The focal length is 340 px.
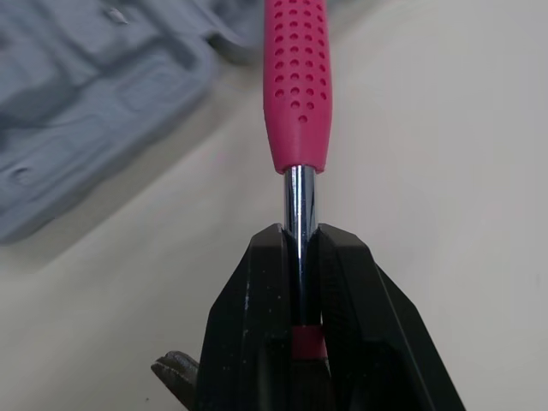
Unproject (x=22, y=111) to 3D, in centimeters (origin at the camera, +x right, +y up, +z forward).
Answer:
(-9.7, 3.8, 12.8)

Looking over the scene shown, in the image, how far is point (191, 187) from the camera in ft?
0.477

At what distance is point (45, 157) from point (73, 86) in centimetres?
3.1

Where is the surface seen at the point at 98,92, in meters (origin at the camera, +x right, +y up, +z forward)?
(-0.075, 0.050, 0.143)

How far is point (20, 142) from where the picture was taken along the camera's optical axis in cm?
13.2

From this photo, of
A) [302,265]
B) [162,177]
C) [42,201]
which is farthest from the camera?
[162,177]

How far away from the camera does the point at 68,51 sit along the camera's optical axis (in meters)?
0.138

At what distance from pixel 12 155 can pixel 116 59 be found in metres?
0.057

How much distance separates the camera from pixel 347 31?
17.5 centimetres

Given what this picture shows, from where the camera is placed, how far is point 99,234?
133mm

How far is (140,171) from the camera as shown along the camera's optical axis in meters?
0.140

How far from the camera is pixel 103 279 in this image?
0.131 m

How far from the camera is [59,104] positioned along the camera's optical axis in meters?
0.133

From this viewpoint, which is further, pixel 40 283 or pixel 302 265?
pixel 40 283

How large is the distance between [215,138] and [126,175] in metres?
0.041

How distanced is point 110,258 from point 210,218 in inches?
1.66

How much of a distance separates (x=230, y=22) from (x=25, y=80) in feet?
0.292

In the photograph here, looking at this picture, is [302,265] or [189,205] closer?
[302,265]

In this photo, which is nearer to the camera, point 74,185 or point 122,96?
point 74,185

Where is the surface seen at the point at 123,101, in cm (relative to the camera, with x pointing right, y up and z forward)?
(-6.5, 4.6, 14.4)

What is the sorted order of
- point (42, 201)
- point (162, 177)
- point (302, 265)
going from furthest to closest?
point (162, 177) > point (42, 201) > point (302, 265)

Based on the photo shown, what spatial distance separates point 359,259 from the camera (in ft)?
0.236
